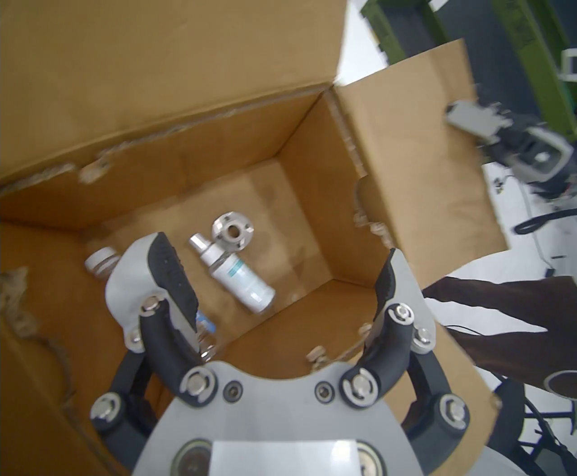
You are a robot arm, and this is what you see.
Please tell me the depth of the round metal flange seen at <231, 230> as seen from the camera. Its depth is about 0.29 m.
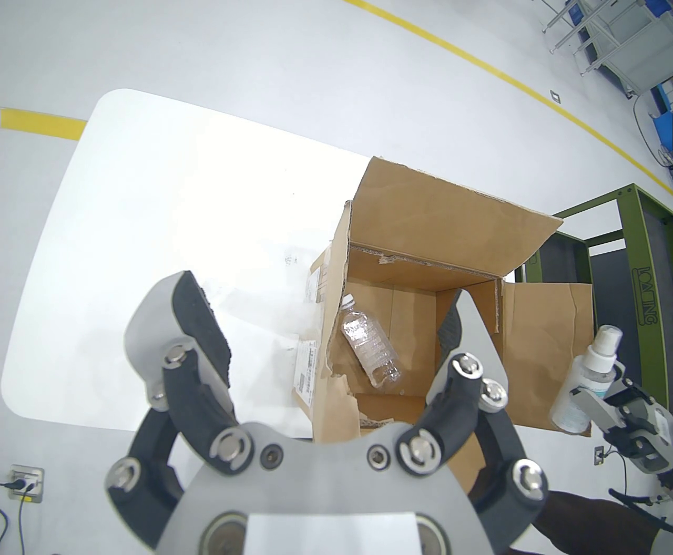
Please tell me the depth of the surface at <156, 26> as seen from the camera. Its depth is about 1.09 m.
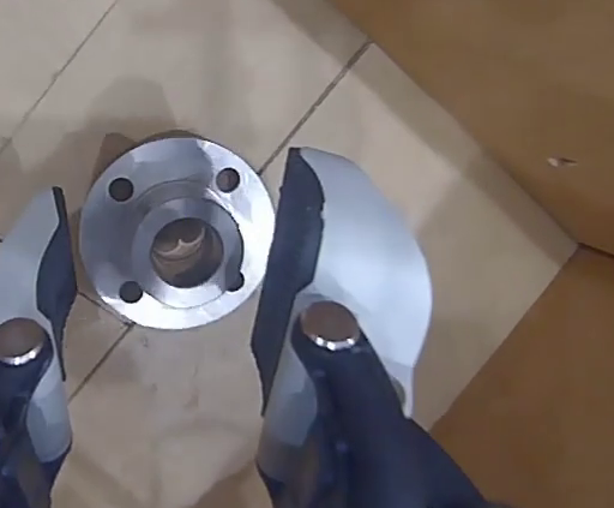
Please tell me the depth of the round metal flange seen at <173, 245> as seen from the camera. Its depth is about 0.16 m.
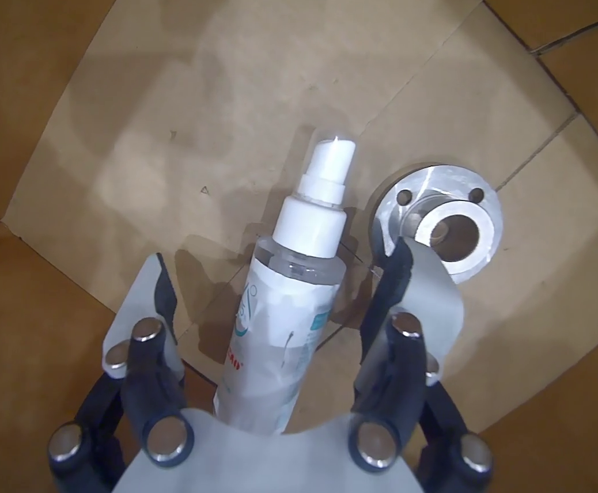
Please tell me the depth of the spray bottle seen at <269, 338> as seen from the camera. Its depth is about 0.10 m.
